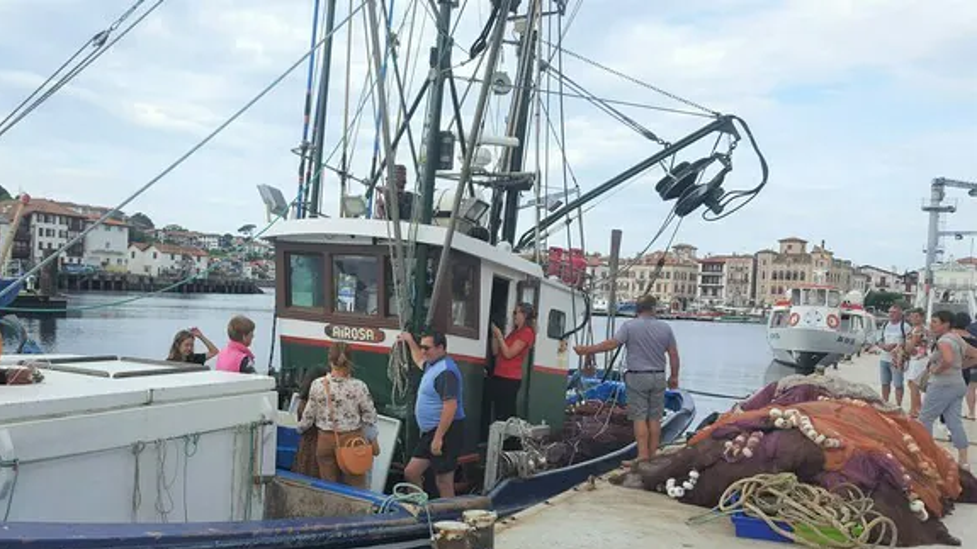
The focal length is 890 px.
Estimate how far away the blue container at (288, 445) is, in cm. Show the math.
Edges: (288, 426), (288, 470)
Physical size ~ 33.8 cm
Size in the image = 470 - 426 = 44 px
Distance = focal length * physical size / size in the image = 890 * 33.8 / 44 = 683.7 cm
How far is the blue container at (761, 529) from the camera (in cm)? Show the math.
Edges: (734, 532), (792, 540)
Physical size ~ 37.5 cm
Size in the image = sqrt((792 - 734)**2 + (540 - 532)**2) = 59 px
Distance = focal length * physical size / size in the image = 890 * 37.5 / 59 = 565.7 cm
